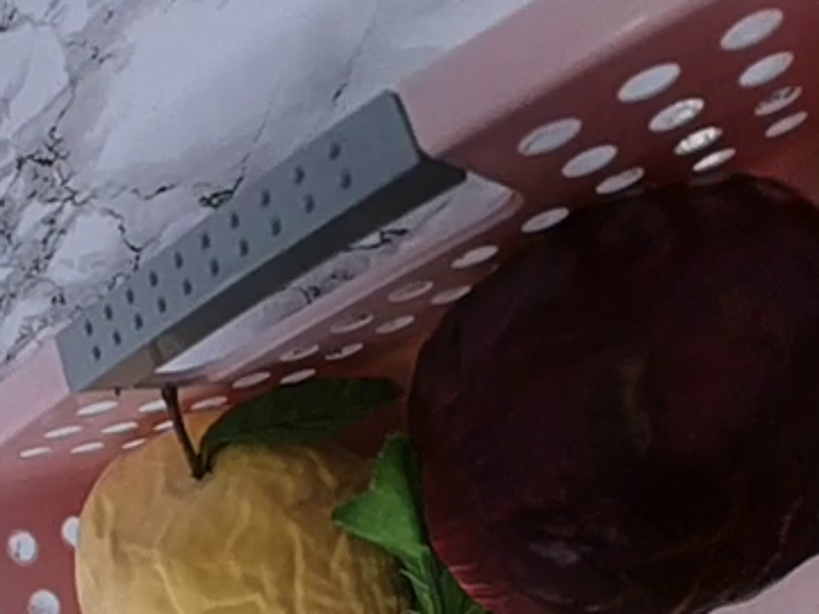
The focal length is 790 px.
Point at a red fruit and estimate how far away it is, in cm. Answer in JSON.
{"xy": [658, 410], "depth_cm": 9.7}
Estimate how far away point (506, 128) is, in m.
0.095
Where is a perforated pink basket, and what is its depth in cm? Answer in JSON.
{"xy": [799, 37], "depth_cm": 9.8}
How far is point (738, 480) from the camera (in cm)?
9.6
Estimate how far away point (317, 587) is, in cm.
13.2
